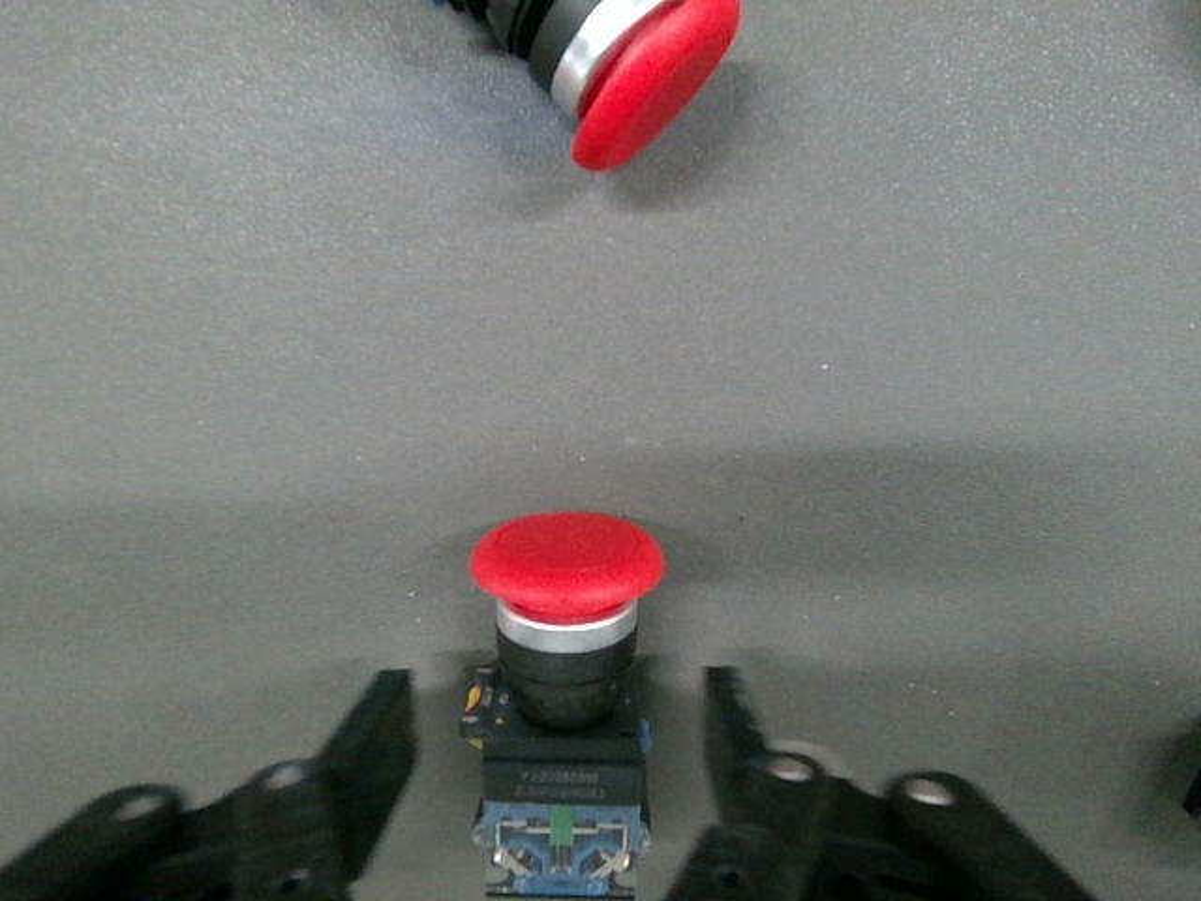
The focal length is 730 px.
Operator: I'm curious how wide the red-capped button at <560, 567> is. (Unit: mm)
Robot: 38 mm
Operator: Range to the red-capped button at <560, 567> in mm?
Robot: 140 mm
